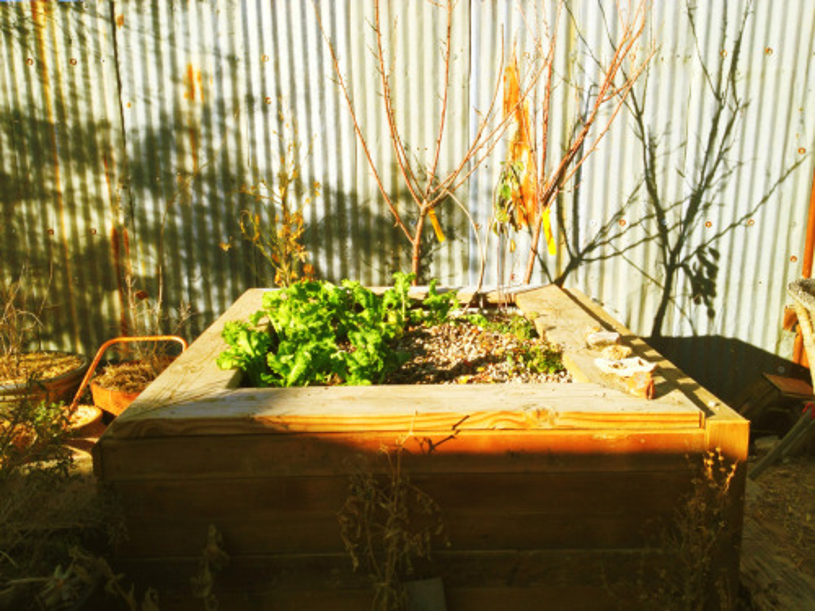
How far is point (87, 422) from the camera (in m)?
4.152
